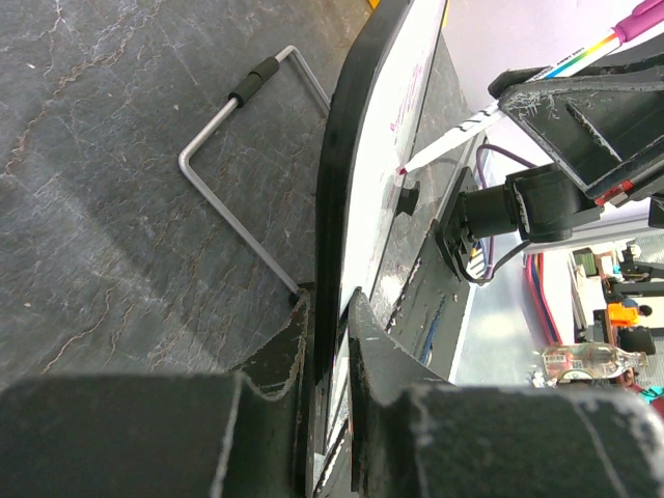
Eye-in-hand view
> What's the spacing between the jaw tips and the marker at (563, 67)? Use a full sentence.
The marker at (563, 67) is located 6.9 inches from the end effector's fingertips.
